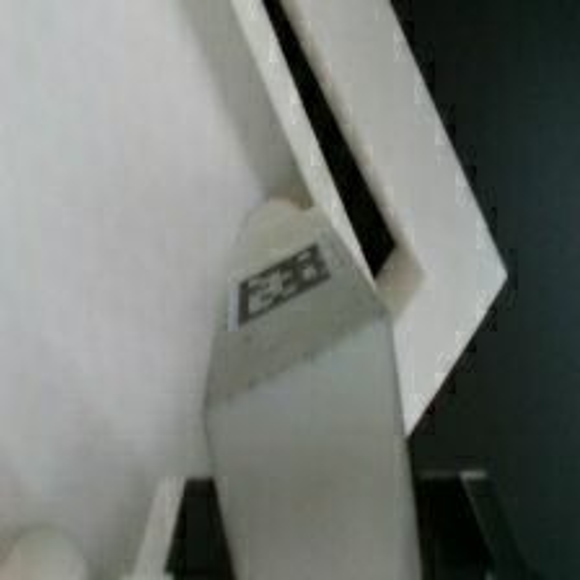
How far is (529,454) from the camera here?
6.75 inches

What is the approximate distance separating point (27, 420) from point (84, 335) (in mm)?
27

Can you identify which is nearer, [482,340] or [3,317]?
[3,317]

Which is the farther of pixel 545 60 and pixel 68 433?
pixel 545 60

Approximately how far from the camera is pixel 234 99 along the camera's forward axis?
14.1 cm

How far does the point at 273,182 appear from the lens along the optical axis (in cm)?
14.6

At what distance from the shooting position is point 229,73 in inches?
5.51

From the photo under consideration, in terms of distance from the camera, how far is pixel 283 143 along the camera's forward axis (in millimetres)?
145

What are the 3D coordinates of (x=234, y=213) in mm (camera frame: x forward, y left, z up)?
(147, 22, 15)

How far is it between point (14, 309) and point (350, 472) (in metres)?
0.122

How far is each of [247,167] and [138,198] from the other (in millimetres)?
38

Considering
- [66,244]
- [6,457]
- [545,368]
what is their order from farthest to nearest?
[545,368] → [6,457] → [66,244]

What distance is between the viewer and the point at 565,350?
16.7cm

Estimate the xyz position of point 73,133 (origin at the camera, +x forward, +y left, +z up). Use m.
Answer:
(0.137, 0.073, 0.029)

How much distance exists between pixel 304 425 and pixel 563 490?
0.540ft

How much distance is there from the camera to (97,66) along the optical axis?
137 mm

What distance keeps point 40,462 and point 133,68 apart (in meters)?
0.080

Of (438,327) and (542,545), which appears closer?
(438,327)

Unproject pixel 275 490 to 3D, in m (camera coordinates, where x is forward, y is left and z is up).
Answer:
(0.063, 0.003, -0.018)

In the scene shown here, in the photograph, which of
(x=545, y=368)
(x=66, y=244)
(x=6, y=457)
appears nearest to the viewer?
(x=66, y=244)

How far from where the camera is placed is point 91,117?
13.9 centimetres

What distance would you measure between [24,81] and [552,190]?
19.0 centimetres

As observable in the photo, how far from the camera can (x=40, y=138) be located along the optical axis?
0.443 feet
